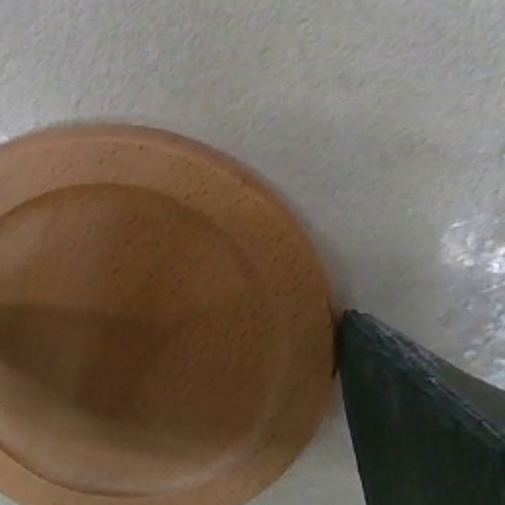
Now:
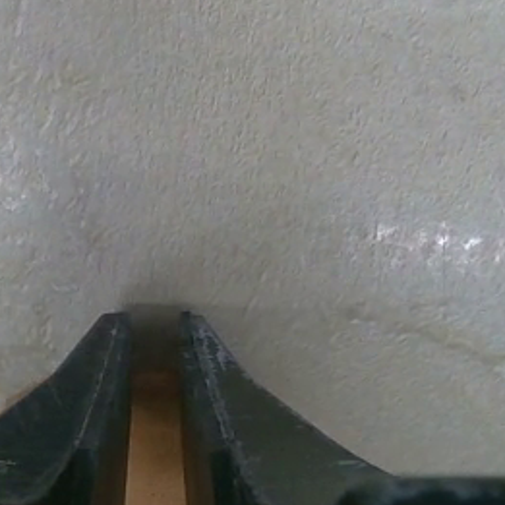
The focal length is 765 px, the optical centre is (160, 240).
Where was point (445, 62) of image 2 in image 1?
[333, 50]
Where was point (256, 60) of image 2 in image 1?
[150, 35]
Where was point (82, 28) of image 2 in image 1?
out of view
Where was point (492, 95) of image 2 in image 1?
[377, 86]
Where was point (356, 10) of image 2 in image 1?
out of view
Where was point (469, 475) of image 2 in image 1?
on the gripper
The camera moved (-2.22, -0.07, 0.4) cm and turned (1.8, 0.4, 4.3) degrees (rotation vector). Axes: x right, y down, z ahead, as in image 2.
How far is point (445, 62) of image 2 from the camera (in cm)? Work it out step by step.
Same point in image 1: (333, 50)
Lens distortion: small
Corrected for the turn = (333, 50) rotated by (-1.8, -0.4, -4.3) degrees = (312, 63)
Disparity in x = 312 − 445 = -133 px
Pixels from centre = 312 − 160 = 152 px
Depth = (focal length × move right − pixels from centre × move ahead) / disparity = (765 × (-2.22) − 152 × 0.4) / (-133) = (-1698.3 − 60.8) / (-133) = -1759.1 / (-133) = 13.2 cm
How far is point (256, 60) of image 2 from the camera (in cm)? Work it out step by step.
Same point in image 1: (150, 35)
Lens distortion: small
Corrected for the turn = (150, 35) rotated by (-1.8, -0.4, -4.3) degrees = (130, 62)
Disparity in x = 130 − 256 = -126 px
Pixels from centre = 130 − 160 = -30 px
Depth = (focal length × move right − pixels from centre × move ahead) / disparity = (765 × (-2.22) − (-30) × 0.4) / (-126) = (-1698.3 − (-12)) / (-126) = -1686.3 / (-126) = 13.4 cm
